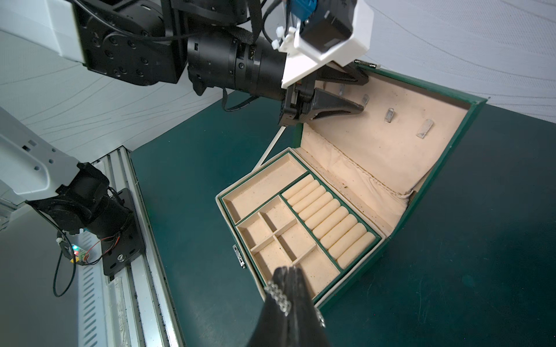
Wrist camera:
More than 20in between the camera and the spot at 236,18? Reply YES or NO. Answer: NO.
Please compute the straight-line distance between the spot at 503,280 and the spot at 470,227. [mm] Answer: 71mm.
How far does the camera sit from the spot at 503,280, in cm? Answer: 26.0cm.
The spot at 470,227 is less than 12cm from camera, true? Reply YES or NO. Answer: NO.
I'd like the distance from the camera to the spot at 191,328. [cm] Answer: 29.1cm.
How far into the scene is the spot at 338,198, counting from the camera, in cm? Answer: 31.9cm.
